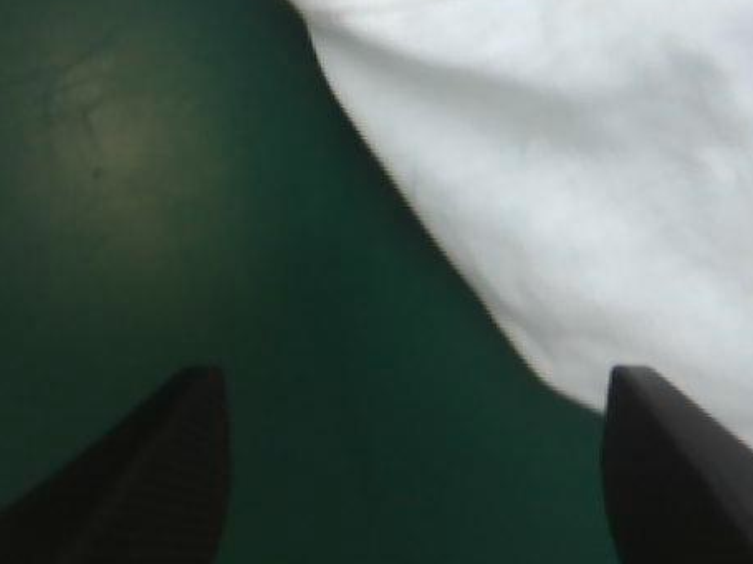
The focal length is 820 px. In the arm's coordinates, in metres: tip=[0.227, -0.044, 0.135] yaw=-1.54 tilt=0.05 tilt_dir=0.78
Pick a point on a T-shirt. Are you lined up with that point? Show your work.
T-shirt: at (652, 101)
Going straight down, the gripper lands at: (428, 263)
Error right in the picture ~ 0.045 m
Error up in the picture ~ 0.035 m
Picture right, in the arm's axes = (cos(yaw), sin(yaw)) = (cos(-1.54), sin(-1.54)) = (0.031, -1.000)
Picture up, in the arm's axes = (-sin(yaw), cos(yaw)) = (1.000, 0.031)
Move = error right * picture right + error up * picture up = 0.045 * (0.031, -1.000) + 0.035 * (1.000, 0.031) = (0.036, -0.044) m
Goal = tip + move = (0.227, -0.044) + (0.036, -0.044) = (0.263, -0.088) m
Distance to move = sqrt(0.036**2 + (-0.044)**2) = 0.057 m
Lined up (within 0.02 m)? 0.057 >= 0.02, so no
